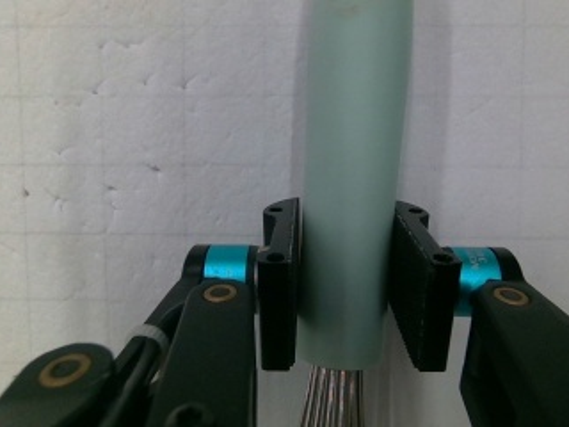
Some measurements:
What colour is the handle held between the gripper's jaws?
The handle is pale green.

Guess how far the handle at (352, 178) is from the lens. Use a full sentence.
Looking through the camera, the handle at (352, 178) is about 8.0 centimetres away.

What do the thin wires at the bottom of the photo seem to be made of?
Shiny metal

Which would the camera see as farther away: the spot at pixel (109, 285) or the spot at pixel (521, 299)? Use a full sentence.
Looking at the spot at pixel (109, 285) and the spot at pixel (521, 299), the one further back is the spot at pixel (109, 285).

Find how much deeper the spot at pixel (550, 203) is than the spot at pixel (354, 315) in this image. Use a full sentence.
Along the viewing axis, the spot at pixel (550, 203) lies beyond the spot at pixel (354, 315) by 2.2 centimetres.

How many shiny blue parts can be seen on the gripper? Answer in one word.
Two

